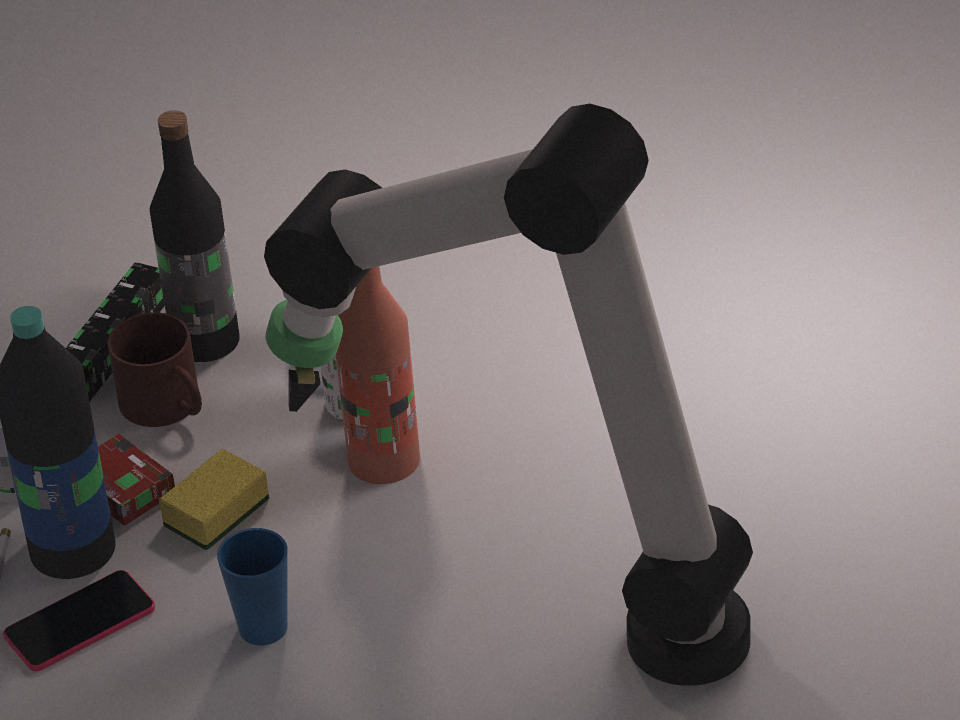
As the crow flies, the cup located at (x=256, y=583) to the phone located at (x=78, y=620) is 0.21 m.
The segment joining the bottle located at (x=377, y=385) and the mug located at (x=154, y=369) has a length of 0.27 m.
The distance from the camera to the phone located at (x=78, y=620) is 2.99 m.
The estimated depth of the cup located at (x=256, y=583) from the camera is 2.90 m.
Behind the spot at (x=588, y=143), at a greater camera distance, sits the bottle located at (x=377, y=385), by 0.45 m.
